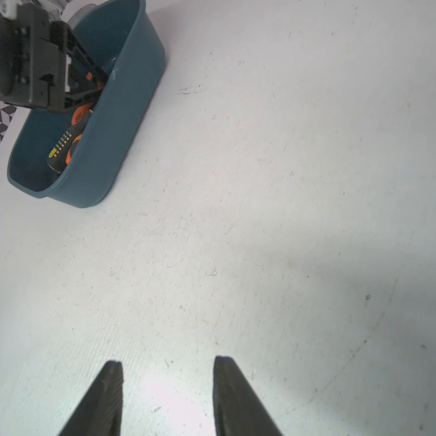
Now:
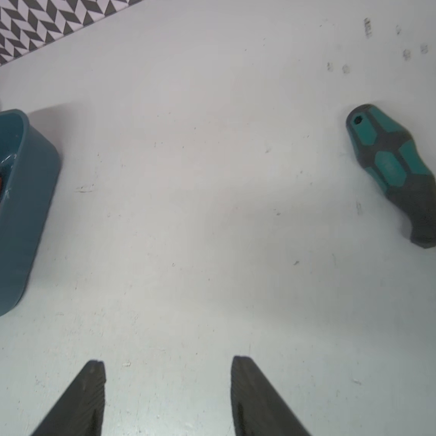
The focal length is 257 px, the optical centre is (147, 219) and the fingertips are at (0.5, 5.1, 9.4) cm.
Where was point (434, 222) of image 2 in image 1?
out of view
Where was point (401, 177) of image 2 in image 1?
out of view
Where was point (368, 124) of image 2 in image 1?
out of view
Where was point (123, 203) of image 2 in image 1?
[237, 104]
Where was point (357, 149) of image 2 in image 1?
out of view
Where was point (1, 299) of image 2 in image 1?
[87, 192]
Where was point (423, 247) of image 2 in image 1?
out of view
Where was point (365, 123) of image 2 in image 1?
out of view
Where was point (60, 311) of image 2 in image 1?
[144, 211]
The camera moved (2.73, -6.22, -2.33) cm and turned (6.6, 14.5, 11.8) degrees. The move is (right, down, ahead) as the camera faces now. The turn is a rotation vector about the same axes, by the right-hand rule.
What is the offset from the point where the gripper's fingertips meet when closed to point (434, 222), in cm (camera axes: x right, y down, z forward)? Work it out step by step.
Same point in image 1: out of view, so can't triangulate
Depth by eye ≈ 14.7 cm
Right of the camera = (x - centre x) · depth / focal length = (434 - 147) · 14.7 / 257 = 16.4 cm
Down from the camera = (y - centre y) · depth / focal length = (222 - 219) · 14.7 / 257 = 0.2 cm
Offset = (right, down, depth) - fingertips = (16.4, 0.2, 14.7) - (0.5, 5.1, 9.4) = (15.9, -4.9, 5.3) cm
Between the fingers? no
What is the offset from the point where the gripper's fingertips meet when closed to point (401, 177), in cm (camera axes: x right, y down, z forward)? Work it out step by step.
Same point in image 1: out of view, so can't triangulate
Depth by eye ≈ 15.8 cm
Right of the camera = (x - centre x) · depth / focal length = (401 - 147) · 15.8 / 257 = 15.6 cm
Down from the camera = (y - centre y) · depth / focal length = (177 - 219) · 15.8 / 257 = -2.6 cm
Offset = (right, down, depth) - fingertips = (15.6, -2.6, 15.8) - (0.5, 5.1, 9.4) = (15.1, -7.7, 6.4) cm
Between the fingers? no
